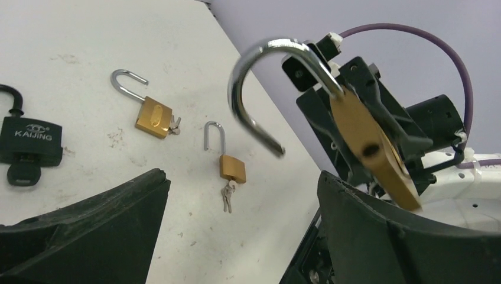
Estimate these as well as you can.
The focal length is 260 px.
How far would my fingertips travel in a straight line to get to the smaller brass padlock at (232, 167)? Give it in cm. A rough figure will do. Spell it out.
thirty-five centimetres
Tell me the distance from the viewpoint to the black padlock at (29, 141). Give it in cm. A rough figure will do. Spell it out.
twenty-seven centimetres
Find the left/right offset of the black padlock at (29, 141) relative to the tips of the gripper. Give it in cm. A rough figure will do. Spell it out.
twenty-three centimetres left
